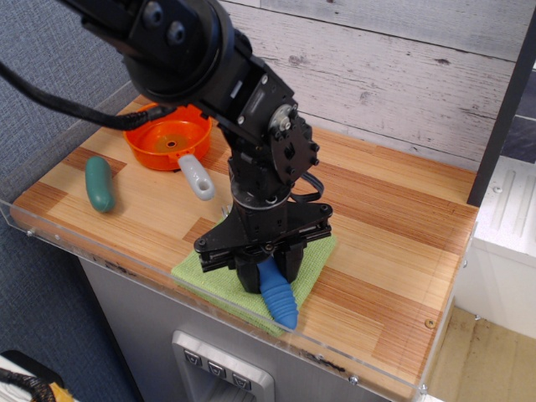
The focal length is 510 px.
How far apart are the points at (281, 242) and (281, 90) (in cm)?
15.1
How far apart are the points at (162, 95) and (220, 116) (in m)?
0.037
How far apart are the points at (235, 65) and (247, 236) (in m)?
0.155
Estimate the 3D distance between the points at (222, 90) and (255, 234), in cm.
14.3
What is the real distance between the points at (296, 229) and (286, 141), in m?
0.098
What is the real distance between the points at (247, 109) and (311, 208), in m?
0.148
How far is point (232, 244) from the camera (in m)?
0.353
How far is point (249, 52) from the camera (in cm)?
22.8
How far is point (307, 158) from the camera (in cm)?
31.2
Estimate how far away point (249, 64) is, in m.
0.231
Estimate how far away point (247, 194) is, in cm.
32.3
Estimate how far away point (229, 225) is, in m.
0.364
